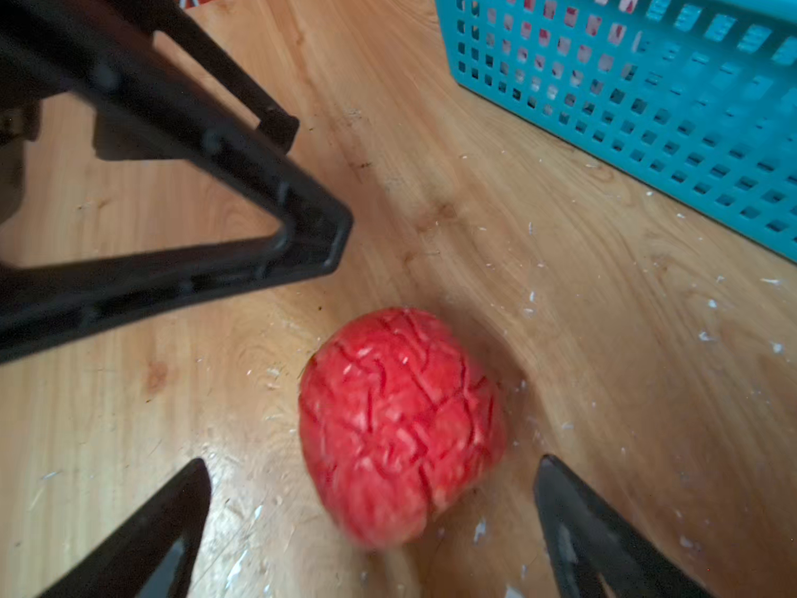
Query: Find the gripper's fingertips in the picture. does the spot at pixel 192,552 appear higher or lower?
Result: lower
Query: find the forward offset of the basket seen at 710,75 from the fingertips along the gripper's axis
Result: 3.6 in
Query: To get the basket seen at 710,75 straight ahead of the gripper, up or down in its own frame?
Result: up
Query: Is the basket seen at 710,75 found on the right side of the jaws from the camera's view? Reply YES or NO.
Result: YES
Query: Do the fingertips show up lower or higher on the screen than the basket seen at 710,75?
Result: lower
